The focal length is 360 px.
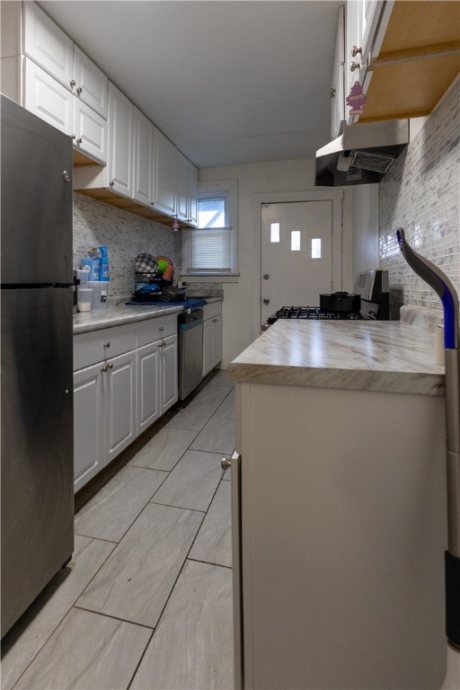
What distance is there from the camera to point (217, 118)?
2.99 m

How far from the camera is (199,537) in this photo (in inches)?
60.2

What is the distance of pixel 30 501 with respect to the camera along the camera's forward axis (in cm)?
110

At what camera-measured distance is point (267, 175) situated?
4.12 m

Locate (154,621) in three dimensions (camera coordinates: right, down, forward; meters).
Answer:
(-0.24, 0.87, 1.14)

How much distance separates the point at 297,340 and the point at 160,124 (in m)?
2.96

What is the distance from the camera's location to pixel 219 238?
433 centimetres

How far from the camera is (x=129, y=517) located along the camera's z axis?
1.65 m

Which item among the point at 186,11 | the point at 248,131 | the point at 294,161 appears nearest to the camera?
the point at 186,11

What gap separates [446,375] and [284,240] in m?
3.83

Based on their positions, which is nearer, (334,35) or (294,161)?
(334,35)

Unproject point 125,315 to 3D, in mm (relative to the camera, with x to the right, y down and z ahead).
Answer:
(-605, -169, 2072)

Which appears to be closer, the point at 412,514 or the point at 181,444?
the point at 412,514

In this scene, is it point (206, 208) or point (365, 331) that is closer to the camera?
point (365, 331)

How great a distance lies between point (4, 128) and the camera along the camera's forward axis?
0.94 metres

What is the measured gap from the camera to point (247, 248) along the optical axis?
425 centimetres

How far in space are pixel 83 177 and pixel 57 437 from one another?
190 centimetres

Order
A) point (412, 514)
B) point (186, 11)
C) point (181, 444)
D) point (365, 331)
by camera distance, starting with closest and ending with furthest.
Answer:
point (412, 514) < point (365, 331) < point (186, 11) < point (181, 444)

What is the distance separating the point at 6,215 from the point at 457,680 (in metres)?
1.39

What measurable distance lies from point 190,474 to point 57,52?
7.89 ft

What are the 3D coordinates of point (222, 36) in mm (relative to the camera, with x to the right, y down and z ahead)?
(-43, -1752, 2037)

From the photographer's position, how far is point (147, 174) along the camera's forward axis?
9.67 feet

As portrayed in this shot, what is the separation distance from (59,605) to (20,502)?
430 mm
